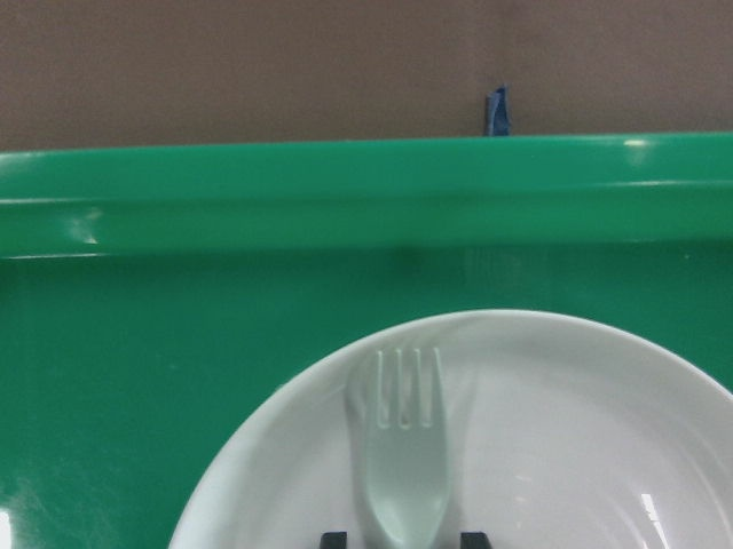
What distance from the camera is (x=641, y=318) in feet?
0.54

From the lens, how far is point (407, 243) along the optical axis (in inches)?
6.37

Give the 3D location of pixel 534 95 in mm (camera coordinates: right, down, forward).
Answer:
(52, -57, 166)

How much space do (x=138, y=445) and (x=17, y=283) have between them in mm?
63

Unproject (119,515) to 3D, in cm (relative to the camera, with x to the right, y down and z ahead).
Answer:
(-7.6, 7.3, 16.3)

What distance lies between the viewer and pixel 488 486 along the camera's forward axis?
6.17 inches

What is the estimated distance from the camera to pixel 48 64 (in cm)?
16.7

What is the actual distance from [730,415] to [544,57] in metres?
0.12

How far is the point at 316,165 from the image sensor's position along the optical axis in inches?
5.22

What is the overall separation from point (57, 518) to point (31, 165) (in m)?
0.11

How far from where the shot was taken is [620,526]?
15.7 cm

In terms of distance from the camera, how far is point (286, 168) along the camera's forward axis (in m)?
0.13

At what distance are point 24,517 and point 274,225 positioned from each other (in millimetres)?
119

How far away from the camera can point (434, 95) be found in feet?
0.55

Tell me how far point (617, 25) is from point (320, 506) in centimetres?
17.4

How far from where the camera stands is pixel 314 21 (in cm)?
16.7

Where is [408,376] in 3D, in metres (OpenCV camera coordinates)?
(0.012, 0.028, 0.150)
